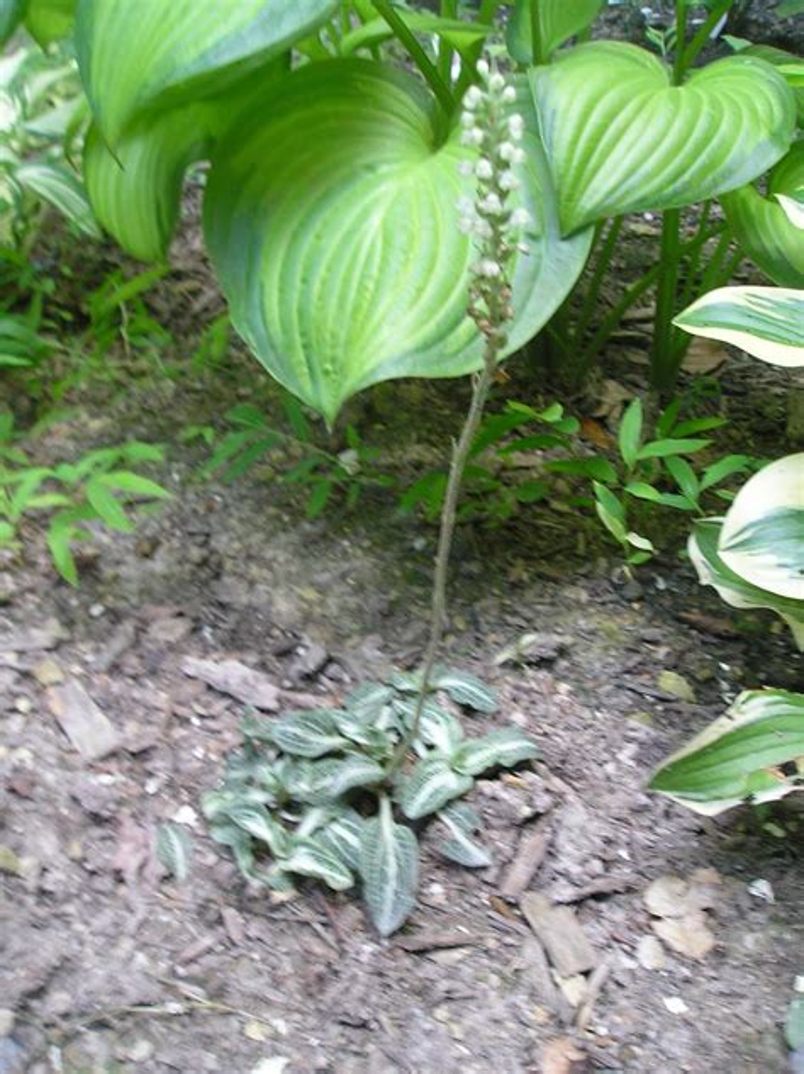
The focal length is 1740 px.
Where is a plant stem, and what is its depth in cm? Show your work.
Position in the image: (446, 543)
Endpoints: (389, 777), (491, 340)
Apparent size = sqrt((491 - 389)**2 + (777 - 340)**2) = 449 px
True size ~ 19.6 cm
Distance = focal length * true size / apparent size = 1740 * 19.6 / 449 = 76.0 cm
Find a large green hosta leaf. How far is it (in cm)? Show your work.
Position in the image: (365, 236)
Endpoints: (226, 141), (521, 345)
Apparent size = sqrt((521 - 226)**2 + (345 - 141)**2) = 359 px
True size ~ 18.4 cm
Distance = focal length * true size / apparent size = 1740 * 18.4 / 359 = 89.2 cm
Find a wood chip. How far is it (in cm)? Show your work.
Position in the image: (234, 681)
Endpoints: (184, 660), (279, 699)
Apparent size = sqrt((279 - 184)**2 + (699 - 660)**2) = 103 px
True size ~ 5.6 cm
Distance = focal length * true size / apparent size = 1740 * 5.6 / 103 = 94.6 cm
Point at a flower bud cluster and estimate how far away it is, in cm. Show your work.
Position in the image: (492, 195)
Endpoints: (482, 60), (496, 341)
Apparent size = sqrt((496 - 482)**2 + (341 - 60)**2) = 281 px
True size ~ 11.4 cm
Distance = focal length * true size / apparent size = 1740 * 11.4 / 281 = 70.6 cm
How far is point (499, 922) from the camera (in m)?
0.847
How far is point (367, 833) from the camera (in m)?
0.853
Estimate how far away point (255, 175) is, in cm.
92.9
